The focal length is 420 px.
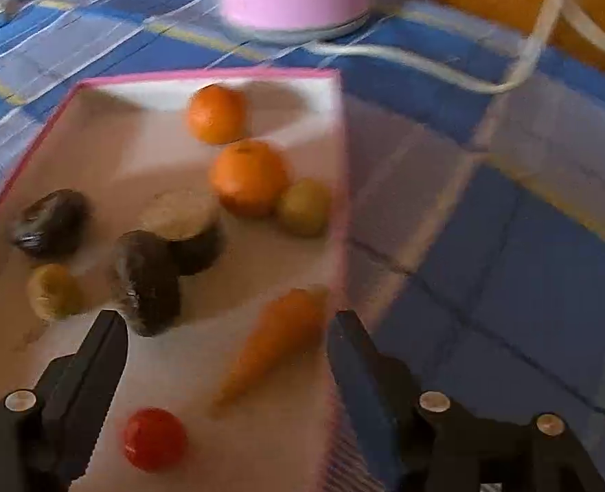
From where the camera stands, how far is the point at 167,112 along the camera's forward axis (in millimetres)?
274

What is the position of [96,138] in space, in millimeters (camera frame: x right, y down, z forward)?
(-142, -74, 261)

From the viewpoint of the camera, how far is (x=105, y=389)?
9.0cm

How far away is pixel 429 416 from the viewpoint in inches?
3.11

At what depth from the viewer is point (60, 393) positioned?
0.074 metres

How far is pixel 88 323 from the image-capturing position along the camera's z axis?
182mm

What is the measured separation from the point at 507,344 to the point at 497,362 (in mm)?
11

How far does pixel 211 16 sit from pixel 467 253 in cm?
33.8

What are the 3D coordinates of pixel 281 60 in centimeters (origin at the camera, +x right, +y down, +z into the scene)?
(-1.4, -14.7, 31.4)

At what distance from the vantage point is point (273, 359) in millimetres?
168

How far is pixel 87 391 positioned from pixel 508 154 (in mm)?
269

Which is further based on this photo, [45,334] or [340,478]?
[45,334]

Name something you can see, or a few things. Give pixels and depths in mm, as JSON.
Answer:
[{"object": "red tomato", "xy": [155, 438], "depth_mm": 134}, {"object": "cut dark fruit", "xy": [185, 226], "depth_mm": 183}, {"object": "yellowish small fruit", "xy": [55, 291], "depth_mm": 168}, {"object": "dark round fruit", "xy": [146, 282], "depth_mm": 155}, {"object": "dark avocado", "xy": [49, 222], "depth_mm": 183}, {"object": "pink-rimmed tray", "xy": [336, 165], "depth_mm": 207}]

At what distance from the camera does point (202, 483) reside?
5.63 inches

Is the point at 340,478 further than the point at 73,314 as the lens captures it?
No

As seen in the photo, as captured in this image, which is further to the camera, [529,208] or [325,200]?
[529,208]

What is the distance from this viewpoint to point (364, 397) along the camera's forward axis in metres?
0.090

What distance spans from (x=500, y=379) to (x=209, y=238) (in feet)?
0.496
